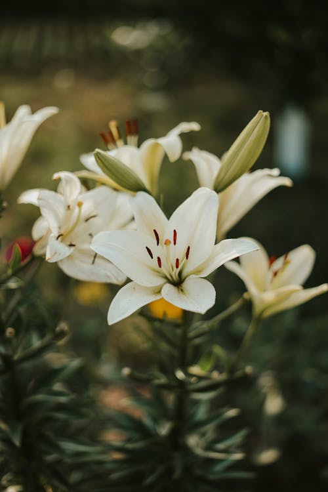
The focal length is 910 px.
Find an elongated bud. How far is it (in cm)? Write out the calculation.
Position in the image: (243, 151)
Edge pixels: (216, 191), (268, 113)
Size in the image = sqrt((268 - 216)**2 + (191 - 113)**2) = 94 px
Physical size ~ 8.4 cm
Distance = focal length * physical size / size in the image = 910 * 8.4 / 94 = 81.3 cm
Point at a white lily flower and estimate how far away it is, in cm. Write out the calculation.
Position in the image: (168, 254)
Edge pixels: (109, 307), (216, 228)
Size in the image = sqrt((216 - 109)**2 + (307 - 228)**2) = 133 px
Physical size ~ 11.7 cm
Distance = focal length * physical size / size in the image = 910 * 11.7 / 133 = 80.1 cm
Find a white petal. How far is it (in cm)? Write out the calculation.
Position in the image: (195, 227)
Edge pixels: (185, 277), (203, 187)
Size in the image = sqrt((203 - 185)**2 + (277 - 187)**2) = 92 px
Physical size ~ 8.1 cm
Distance = focal length * physical size / size in the image = 910 * 8.1 / 92 = 80.1 cm
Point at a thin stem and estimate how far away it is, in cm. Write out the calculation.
Position in the image: (216, 319)
Edge pixels: (189, 337), (246, 299)
Size in the image = sqrt((246 - 189)**2 + (337 - 299)**2) = 69 px
Physical size ~ 6.7 cm
Distance = focal length * physical size / size in the image = 910 * 6.7 / 69 = 88.4 cm
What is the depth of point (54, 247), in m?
0.80
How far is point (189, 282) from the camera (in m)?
0.80
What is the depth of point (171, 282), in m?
0.82
